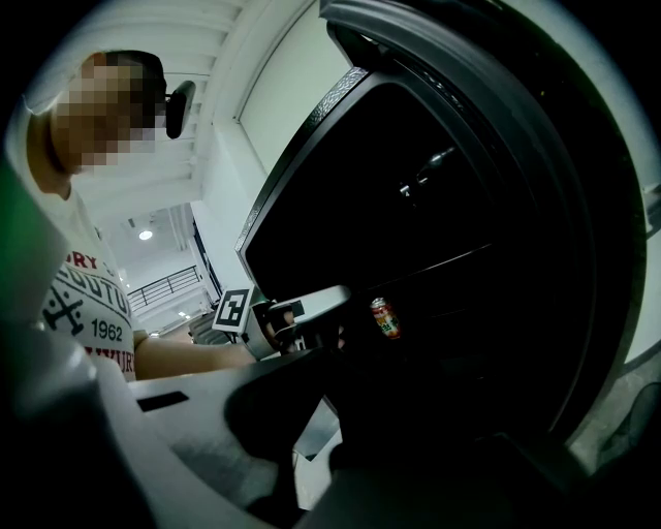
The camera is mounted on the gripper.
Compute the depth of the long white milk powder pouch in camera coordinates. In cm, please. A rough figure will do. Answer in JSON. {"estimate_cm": null}
When you look at this photo, can you tell me which of the two, the can or the surface at (308,145), is positioned farther away from the camera that took it? Answer in JSON. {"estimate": "can"}
